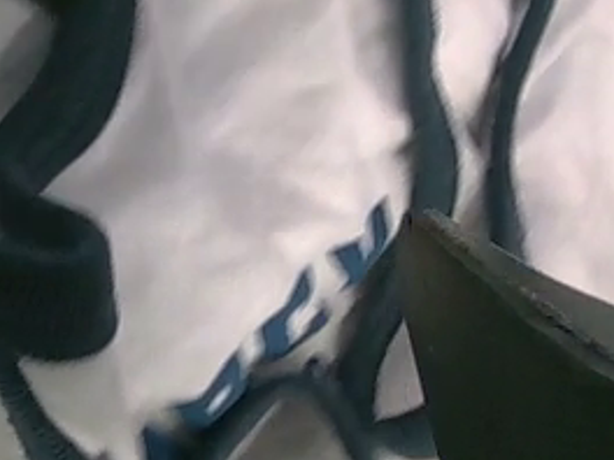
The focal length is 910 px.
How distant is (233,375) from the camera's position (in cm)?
18.5

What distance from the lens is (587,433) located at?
0.310ft

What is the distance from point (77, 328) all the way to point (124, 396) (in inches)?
1.25

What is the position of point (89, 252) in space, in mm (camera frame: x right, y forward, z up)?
(-33, 136, -3)

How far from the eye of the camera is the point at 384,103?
193mm

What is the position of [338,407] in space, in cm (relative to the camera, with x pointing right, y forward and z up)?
(0.6, 20.6, -3.7)

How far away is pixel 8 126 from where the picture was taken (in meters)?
0.13

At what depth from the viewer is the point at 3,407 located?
5.45 inches

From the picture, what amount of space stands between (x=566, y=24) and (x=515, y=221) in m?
0.05

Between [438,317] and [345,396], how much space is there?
76mm

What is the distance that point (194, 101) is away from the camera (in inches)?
6.35

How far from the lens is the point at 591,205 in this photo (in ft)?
0.85

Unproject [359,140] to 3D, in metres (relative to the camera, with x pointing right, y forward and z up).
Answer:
(0.010, 0.191, 0.019)

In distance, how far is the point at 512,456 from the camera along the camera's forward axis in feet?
0.37

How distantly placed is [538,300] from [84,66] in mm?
74

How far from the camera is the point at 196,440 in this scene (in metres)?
0.18
